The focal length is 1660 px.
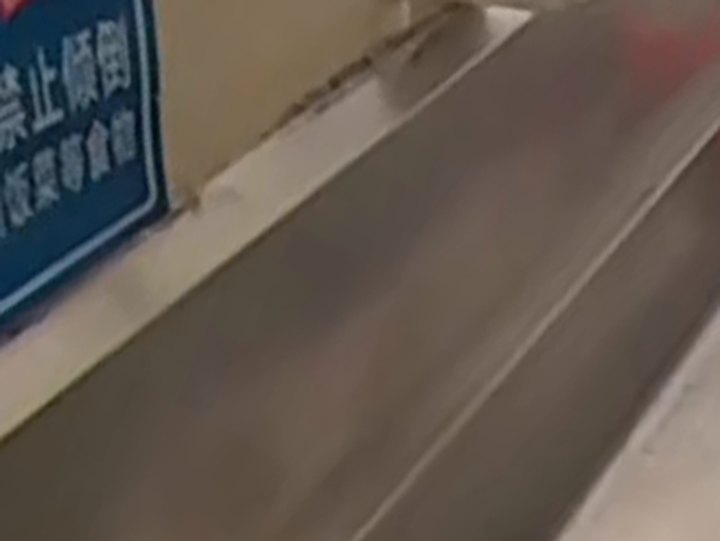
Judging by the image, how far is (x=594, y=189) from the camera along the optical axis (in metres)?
1.609

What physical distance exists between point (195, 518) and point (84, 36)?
31.6cm

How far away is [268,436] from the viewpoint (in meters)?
1.058

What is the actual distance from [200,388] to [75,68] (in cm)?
24.4

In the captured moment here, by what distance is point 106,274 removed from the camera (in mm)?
877

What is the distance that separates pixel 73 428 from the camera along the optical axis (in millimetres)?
857

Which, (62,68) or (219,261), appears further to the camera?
(219,261)

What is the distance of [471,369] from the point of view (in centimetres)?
132.4

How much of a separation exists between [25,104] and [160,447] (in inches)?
9.74

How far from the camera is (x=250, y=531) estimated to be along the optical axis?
1042mm

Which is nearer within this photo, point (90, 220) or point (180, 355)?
point (90, 220)

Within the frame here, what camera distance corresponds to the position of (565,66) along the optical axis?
163.8 cm

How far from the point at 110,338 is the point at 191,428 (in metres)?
0.110

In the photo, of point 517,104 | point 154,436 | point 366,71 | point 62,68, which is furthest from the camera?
point 517,104

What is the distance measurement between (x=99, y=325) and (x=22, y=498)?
10.5 centimetres

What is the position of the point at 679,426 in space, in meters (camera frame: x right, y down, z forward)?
(0.292, 0.142, 1.519)

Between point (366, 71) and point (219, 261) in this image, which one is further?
point (366, 71)

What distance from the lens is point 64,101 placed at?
31.53 inches

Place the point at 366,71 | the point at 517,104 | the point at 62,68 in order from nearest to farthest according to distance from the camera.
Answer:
the point at 62,68, the point at 366,71, the point at 517,104

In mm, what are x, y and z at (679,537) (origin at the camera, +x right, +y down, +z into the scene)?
(269, 225, 1400)

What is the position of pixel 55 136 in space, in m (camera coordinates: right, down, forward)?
(-0.147, -0.065, 0.803)

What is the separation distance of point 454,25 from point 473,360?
0.992 feet

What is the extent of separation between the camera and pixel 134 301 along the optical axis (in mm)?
904
